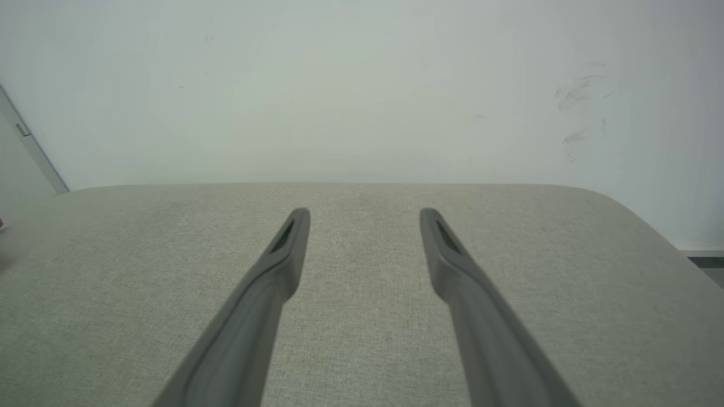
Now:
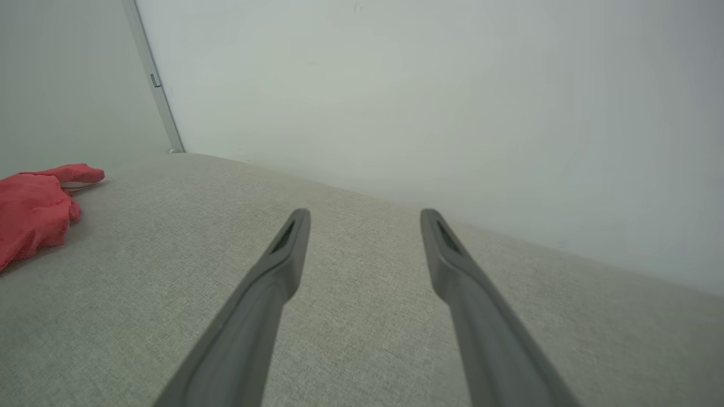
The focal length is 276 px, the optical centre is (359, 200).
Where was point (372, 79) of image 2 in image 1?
[236, 91]
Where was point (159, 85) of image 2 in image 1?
[28, 133]
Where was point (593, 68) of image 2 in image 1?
[382, 59]
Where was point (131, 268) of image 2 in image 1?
[63, 270]
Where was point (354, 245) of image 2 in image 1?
[240, 211]
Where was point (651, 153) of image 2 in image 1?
[434, 107]
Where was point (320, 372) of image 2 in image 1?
[221, 275]
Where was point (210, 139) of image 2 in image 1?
[97, 175]
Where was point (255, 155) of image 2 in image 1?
[150, 178]
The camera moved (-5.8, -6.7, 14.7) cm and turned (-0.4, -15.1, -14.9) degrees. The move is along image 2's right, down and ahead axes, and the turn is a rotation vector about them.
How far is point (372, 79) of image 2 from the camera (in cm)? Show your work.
Match in image 1: (236, 91)
Lens distortion: small
With the camera's turn undone = (236, 91) rotated by (0.4, 15.1, 14.9) degrees = (344, 79)
Disparity in x = 344 - 372 = -28 px
Pixels from centre = 344 - 359 = -15 px
Depth = (focal length * move right - pixels from centre * move ahead) / disparity = (276 * (-5.8) - (-15) * 14.7) / (-28) = (-1600.8 - (-220.5)) / (-28) = -1380.3 / (-28) = 49.3 cm
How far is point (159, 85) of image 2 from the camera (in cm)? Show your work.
Match in image 1: (28, 133)
Lens distortion: too large to triangulate
Estimated depth ~ 78.8 cm
